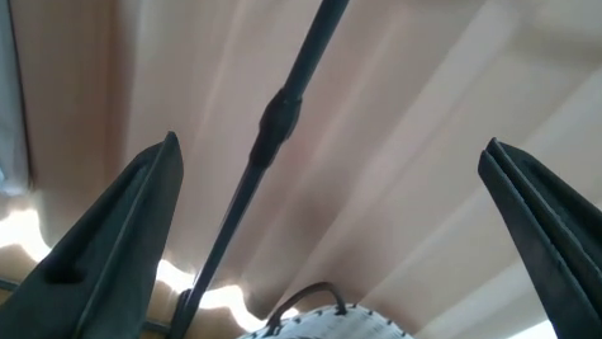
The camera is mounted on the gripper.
Point x=374, y=66 and point x=80, y=114: distance?
[a] 34 in [b] 20 in
Answer: b
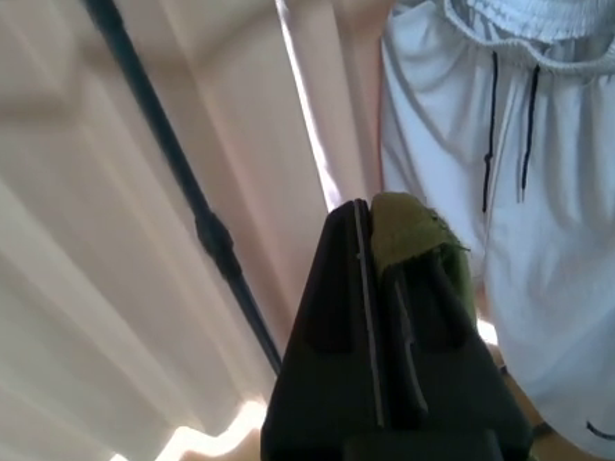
Point x=247, y=7 and point x=396, y=31: distance?
[a] 7 in [b] 2 in [c] 16 in [d] 3 in
Answer: a
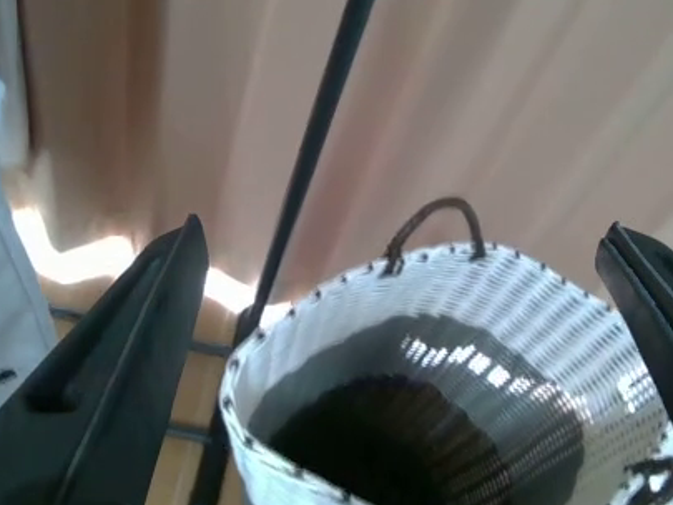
Point x=479, y=299 and point x=397, y=110: distance?
[a] 17 in [b] 11 in [c] 7 in [d] 5 in
Answer: b
